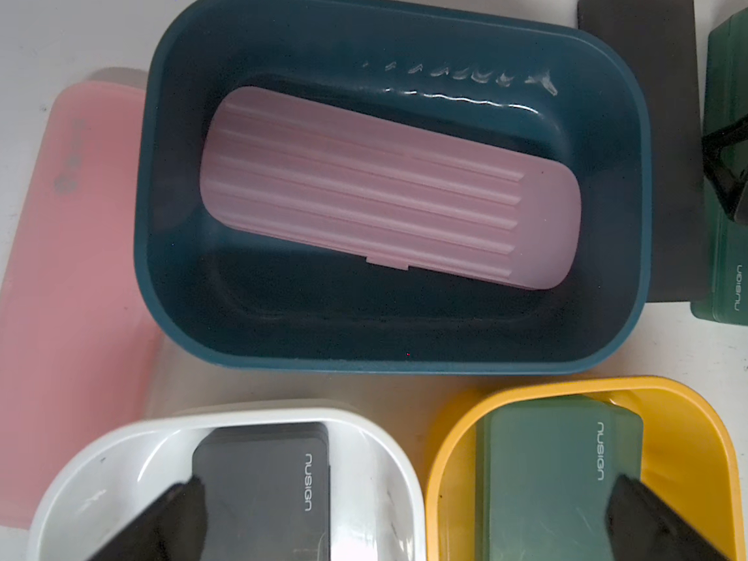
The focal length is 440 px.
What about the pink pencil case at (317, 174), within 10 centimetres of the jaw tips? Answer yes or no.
no
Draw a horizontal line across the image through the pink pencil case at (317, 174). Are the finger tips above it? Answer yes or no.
no
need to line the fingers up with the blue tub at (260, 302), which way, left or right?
left
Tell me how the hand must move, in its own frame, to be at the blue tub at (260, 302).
left by 8.5 centimetres; down by 5.2 centimetres; forward by 15.3 centimetres
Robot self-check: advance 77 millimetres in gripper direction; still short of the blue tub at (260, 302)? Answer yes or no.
yes
